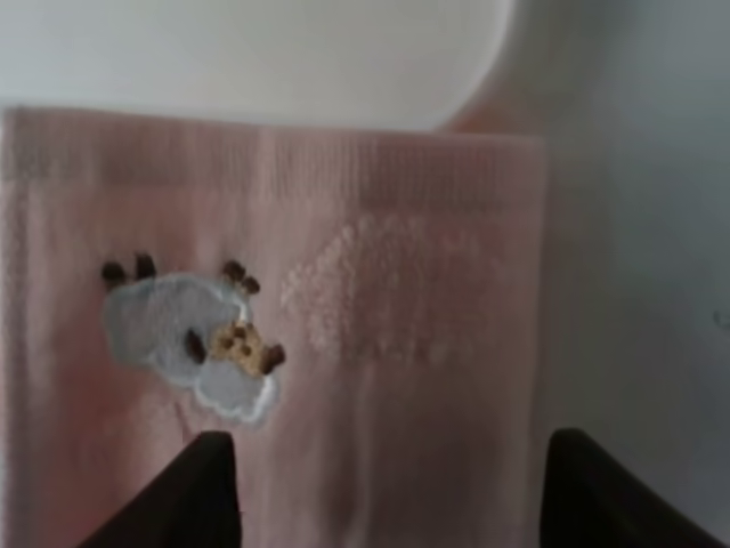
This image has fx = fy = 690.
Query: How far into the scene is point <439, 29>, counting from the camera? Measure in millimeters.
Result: 156 millimeters
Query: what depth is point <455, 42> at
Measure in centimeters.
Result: 15.5 centimeters
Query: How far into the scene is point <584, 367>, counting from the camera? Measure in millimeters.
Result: 157 millimeters
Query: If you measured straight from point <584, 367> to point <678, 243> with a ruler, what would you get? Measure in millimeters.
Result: 34 millimeters
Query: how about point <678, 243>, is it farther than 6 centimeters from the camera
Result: Yes
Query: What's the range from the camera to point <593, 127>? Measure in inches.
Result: 5.6 inches
